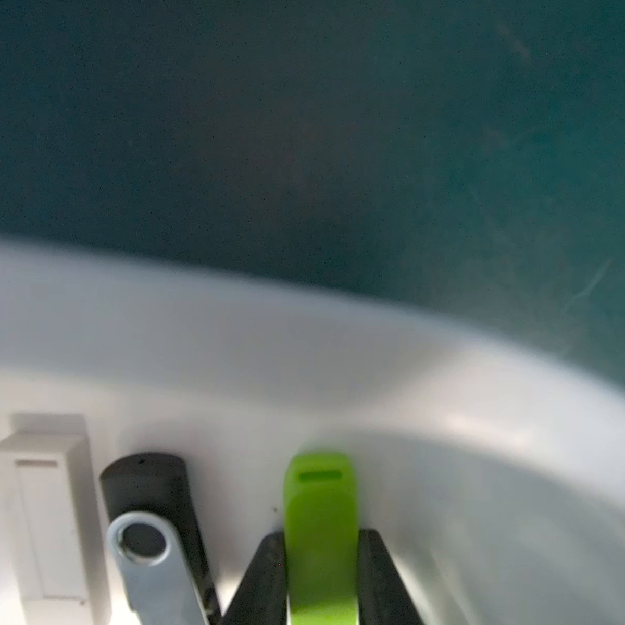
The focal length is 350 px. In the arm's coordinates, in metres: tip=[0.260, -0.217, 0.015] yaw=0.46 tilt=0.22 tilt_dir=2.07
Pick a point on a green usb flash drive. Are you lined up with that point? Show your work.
Green usb flash drive: pixel (320, 513)
Going straight down, the gripper lands at: (326, 525)
Error right in the picture ≈ -0.001 m
Error up in the picture ≈ 0.012 m
Picture right, in the arm's axes = (cos(yaw), sin(yaw)) = (cos(0.46), sin(0.46)) = (0.896, 0.444)
Picture up, in the arm's axes = (-sin(yaw), cos(yaw)) = (-0.444, 0.896)
Move = error right × picture right + error up × picture up = -0.001 × (0.896, 0.444) + 0.012 × (-0.444, 0.896) = (-0.006, 0.010) m
Target = tip + move = (0.260, -0.217) + (-0.006, 0.010) = (0.254, -0.207) m
Distance to move = √((-0.006)² + 0.010²) = 0.012 m
Lined up (within 0.02 m)? 0.012 < 0.02, so yes
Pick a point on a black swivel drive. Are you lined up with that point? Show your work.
Black swivel drive: pixel (151, 520)
Going straight down, the gripper lands at: (326, 525)
Error right in the picture ≈ -0.043 m
Error up in the picture ≈ 0.007 m
Picture right, in the arm's axes = (cos(yaw), sin(yaw)) = (cos(0.46), sin(0.46)) = (0.896, 0.444)
Picture up, in the arm's axes = (-sin(yaw), cos(yaw)) = (-0.444, 0.896)
Move = error right × picture right + error up × picture up = -0.043 × (0.896, 0.444) + 0.007 × (-0.444, 0.896) = (-0.042, -0.013) m
Target = tip + move = (0.260, -0.217) + (-0.042, -0.013) = (0.218, -0.230) m
Distance to move = √((-0.042)² + (-0.013)²) = 0.044 m
Lined up (within 0.02 m)? 0.044 ≥ 0.02, so no
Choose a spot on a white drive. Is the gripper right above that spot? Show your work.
White drive: pixel (47, 509)
Going straight down, the gripper lands at: (326, 525)
Error right in the picture ≈ -0.072 m
Error up in the picture ≈ 0.008 m
Picture right, in the arm's axes = (cos(yaw), sin(yaw)) = (cos(0.46), sin(0.46)) = (0.896, 0.444)
Picture up, in the arm's axes = (-sin(yaw), cos(yaw)) = (-0.444, 0.896)
Move = error right × picture right + error up × picture up = -0.072 × (0.896, 0.444) + 0.008 × (-0.444, 0.896) = (-0.068, -0.025) m
Target = tip + move = (0.260, -0.217) + (-0.068, -0.025) = (0.192, -0.242) m
Distance to move = √((-0.068)² + (-0.025)²) = 0.072 m
Lined up (within 0.02 m)? 0.072 ≥ 0.02, so no
